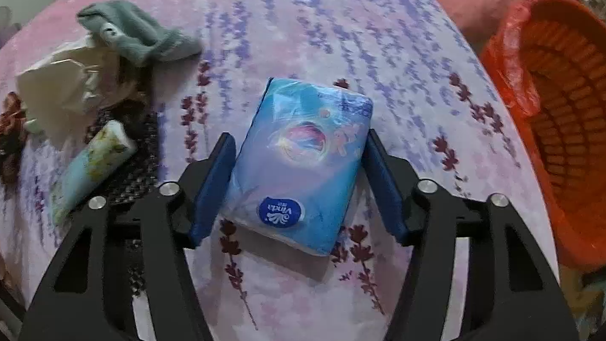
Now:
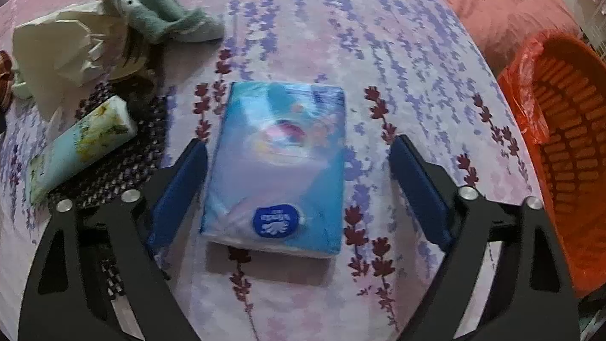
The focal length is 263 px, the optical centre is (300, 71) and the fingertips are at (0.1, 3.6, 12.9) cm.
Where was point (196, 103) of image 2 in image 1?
[183, 116]
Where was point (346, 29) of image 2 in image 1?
[315, 25]
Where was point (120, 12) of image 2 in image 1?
[107, 44]
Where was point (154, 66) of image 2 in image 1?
[144, 87]
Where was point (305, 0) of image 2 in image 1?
[275, 2]
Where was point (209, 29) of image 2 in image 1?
[186, 47]
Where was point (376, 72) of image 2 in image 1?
[345, 64]
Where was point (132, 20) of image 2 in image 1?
[118, 49]
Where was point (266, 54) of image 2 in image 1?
[240, 61]
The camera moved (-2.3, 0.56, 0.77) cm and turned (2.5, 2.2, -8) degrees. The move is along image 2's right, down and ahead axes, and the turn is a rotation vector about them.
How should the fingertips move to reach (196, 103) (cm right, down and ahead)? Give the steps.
Same point in image 1: (183, 116)
Lens distortion: too large to triangulate
Depth ≈ 13.4 cm
Right of the camera ≈ -5.6 cm
Down from the camera ≈ 1.8 cm
Offset = (right, down, depth) - fingertips = (-5.6, 1.8, 13.4) - (0.1, 3.6, 12.9) = (-5.7, -1.8, 0.5) cm
Would closing now pinch that exact spot? no
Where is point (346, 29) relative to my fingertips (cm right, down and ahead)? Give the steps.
Same point in image 1: (315, 25)
Lens distortion: small
Without the rotation = (315, 25) rotated by (-2.5, -2.2, 8) degrees = (310, 39)
Disparity in x = 310 - 346 = -36 px
Pixels from centre = 310 - 300 = 10 px
Depth = (focal length * move right - pixels from centre * move ahead) / disparity = (263 * (-2.3) - 10 * 0.77) / (-36) = (-604.9 - 7.7) / (-36) = -612.6 / (-36) = 17.0 cm
Right of the camera ≈ 3.1 cm
Down from the camera ≈ -2.8 cm
Offset = (right, down, depth) - fingertips = (3.1, -2.8, 17.0) - (0.1, 3.6, 12.9) = (3.0, -6.4, 4.1) cm
Would closing now pinch that exact spot? no
